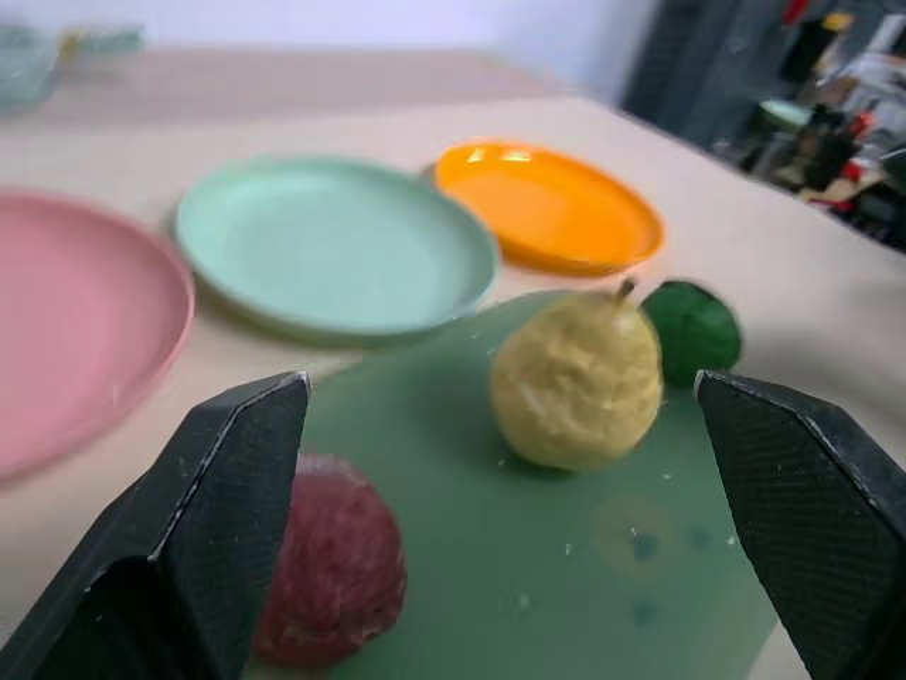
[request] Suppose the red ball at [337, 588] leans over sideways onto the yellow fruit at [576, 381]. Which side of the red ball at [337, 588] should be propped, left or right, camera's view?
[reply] Right.
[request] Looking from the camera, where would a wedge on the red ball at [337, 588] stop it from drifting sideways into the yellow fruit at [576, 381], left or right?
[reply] Right.
